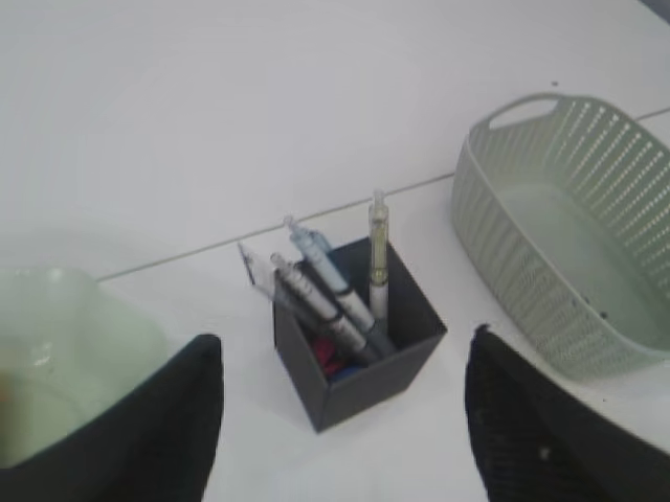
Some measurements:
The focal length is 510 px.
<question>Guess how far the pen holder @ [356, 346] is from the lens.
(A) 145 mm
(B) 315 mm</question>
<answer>(B) 315 mm</answer>
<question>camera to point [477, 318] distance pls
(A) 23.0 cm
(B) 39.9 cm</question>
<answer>(B) 39.9 cm</answer>
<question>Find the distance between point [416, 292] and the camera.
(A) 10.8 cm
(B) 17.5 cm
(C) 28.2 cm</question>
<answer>(C) 28.2 cm</answer>
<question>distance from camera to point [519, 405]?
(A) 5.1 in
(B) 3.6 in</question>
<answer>(B) 3.6 in</answer>
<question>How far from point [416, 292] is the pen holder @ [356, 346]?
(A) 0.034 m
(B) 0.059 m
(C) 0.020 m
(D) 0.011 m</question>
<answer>(B) 0.059 m</answer>
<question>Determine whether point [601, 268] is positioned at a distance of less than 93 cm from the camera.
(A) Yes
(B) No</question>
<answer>(A) Yes</answer>
